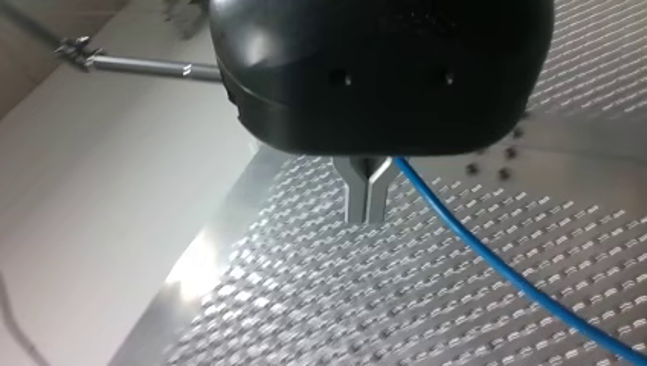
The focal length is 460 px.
Prompt: For this image, determine the depth of pixel 559,324.
Response: 353 mm

Prompt: Pixel 252,226: how much farther than pixel 392,343?
Response: 119 mm

Prompt: How far is pixel 252,226 away from pixel 559,324?
Response: 298 mm

Prompt: how far is pixel 392,343 from pixel 55,270 in real life
Response: 393 mm

Prompt: What's the depth of pixel 235,270 in this frame?
Response: 460 mm

Prompt: How long would a straight line from pixel 235,270 to pixel 543,243 be?
Response: 285 mm

